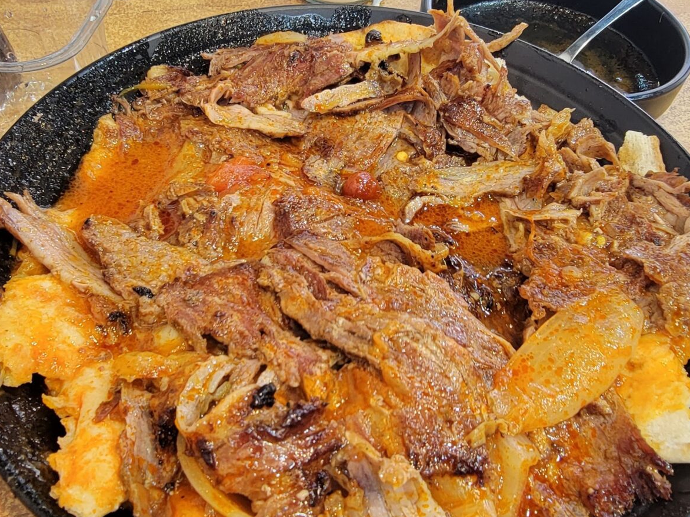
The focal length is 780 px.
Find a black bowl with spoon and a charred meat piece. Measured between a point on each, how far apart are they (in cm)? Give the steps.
Black bowl with spoon: pixel (580, 8), depth ≈ 40.3 cm
Charred meat piece: pixel (396, 360), depth ≈ 22.3 cm
Difference across the image ≈ 16.9 cm
Depth difference = 40.3 - 22.3 = 18.0 cm
Straight-line distance = √(difference across the image² + depth difference²) = √(16.9² + 18.0²) = 24.7 cm
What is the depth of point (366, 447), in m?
0.209
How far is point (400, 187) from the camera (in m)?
0.297
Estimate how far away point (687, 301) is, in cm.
24.7
